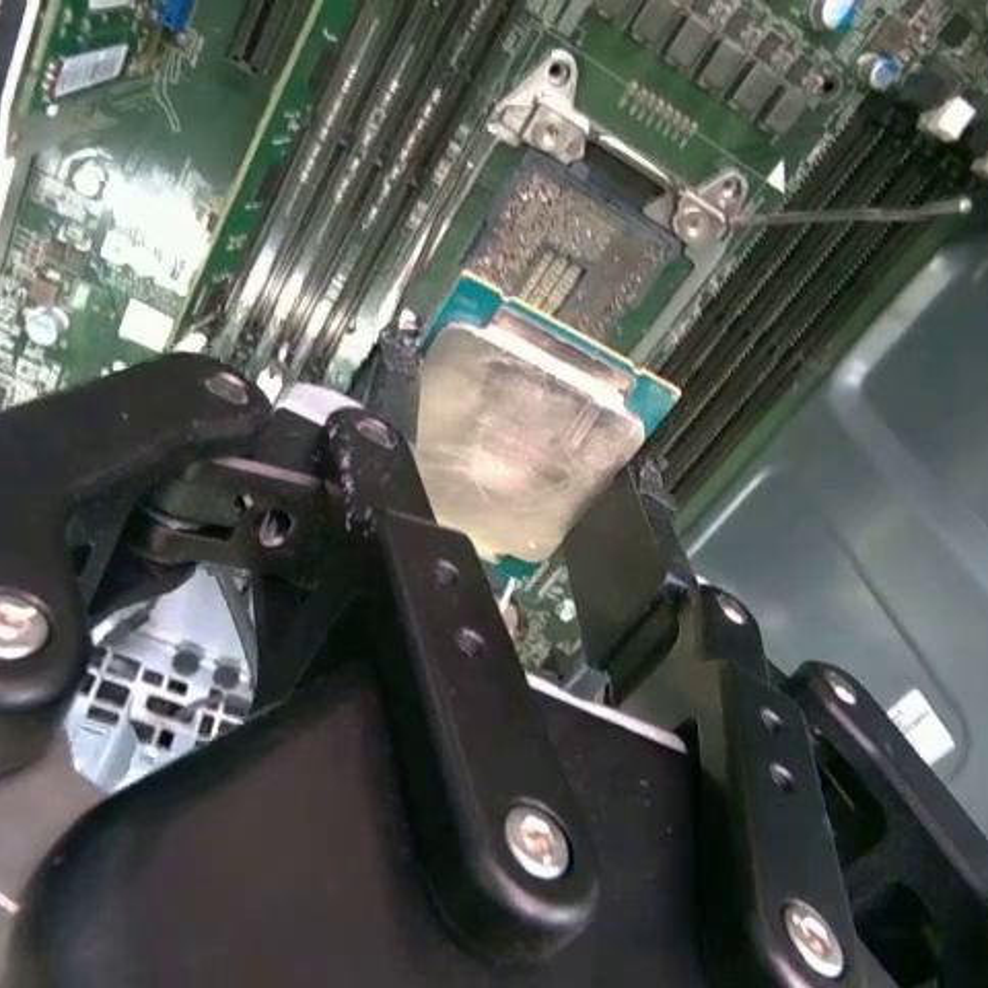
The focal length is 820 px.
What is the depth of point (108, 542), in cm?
9.1
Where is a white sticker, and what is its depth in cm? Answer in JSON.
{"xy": [914, 715], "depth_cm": 18.0}
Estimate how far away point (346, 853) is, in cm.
6.1
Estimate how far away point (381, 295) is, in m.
0.231
